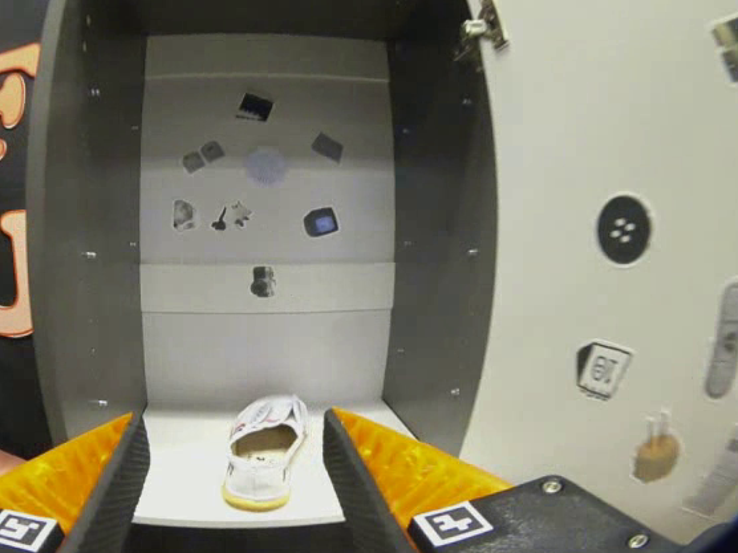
Find out if the spot at (297,253) is farther than 1000 mm from the camera
no
I'd like the distance from the camera to the shoe cabinet at (266,182). Reply in plain English.
The depth of the shoe cabinet at (266,182) is 552 mm.
Is the metal hinge at (483,23) less than 600 mm from the camera?
yes
Where along the depth axis is the spot at (207,240), counting from the camera? Reply in plain English.
The camera sees the spot at (207,240) at a depth of 536 mm.
For the log: distance between the spot at (299,190) and the spot at (297,253)? Reply in plain English.
The spot at (299,190) and the spot at (297,253) are 98 mm apart.
Camera-wise, the spot at (360,131) or the bottom shelf at (186,478), which is closer? Reply in plain English.
Of the spot at (360,131) and the bottom shelf at (186,478), nearest the camera position is the bottom shelf at (186,478).
Nearer to camera: the spot at (457,397), or the spot at (299,190)? Reply in plain English.
Of the spot at (457,397) and the spot at (299,190), nearest the camera position is the spot at (457,397).
Next, the distance between the bottom shelf at (186,478) and the spot at (360,131). Reply in plain English.
As the crow flies, the bottom shelf at (186,478) to the spot at (360,131) is 543 mm.
